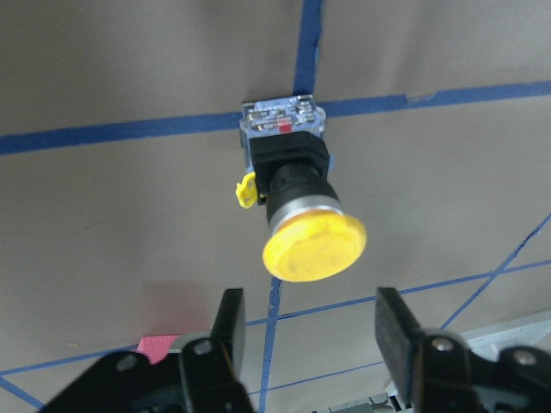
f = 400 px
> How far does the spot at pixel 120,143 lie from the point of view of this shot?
0.18 meters
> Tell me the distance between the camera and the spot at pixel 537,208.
0.33 meters
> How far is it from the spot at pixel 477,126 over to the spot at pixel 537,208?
0.15 meters
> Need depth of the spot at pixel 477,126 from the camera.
0.23 meters
